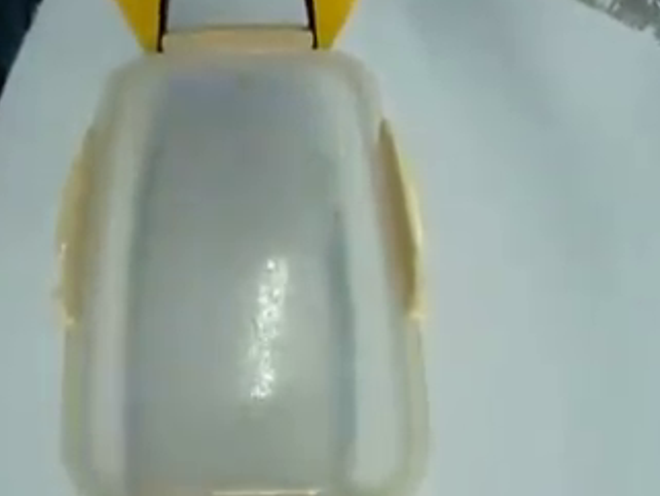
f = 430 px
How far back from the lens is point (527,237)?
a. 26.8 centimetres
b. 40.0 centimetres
a
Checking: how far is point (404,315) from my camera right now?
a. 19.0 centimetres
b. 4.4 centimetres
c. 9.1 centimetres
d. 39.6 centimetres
a
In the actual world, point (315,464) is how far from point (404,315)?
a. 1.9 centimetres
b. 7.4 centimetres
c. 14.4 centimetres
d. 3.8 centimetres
b
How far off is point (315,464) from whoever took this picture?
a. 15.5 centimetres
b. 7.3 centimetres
a
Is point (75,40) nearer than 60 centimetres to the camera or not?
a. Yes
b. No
a
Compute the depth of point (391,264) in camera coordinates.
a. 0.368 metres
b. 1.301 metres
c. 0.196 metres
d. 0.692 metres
c
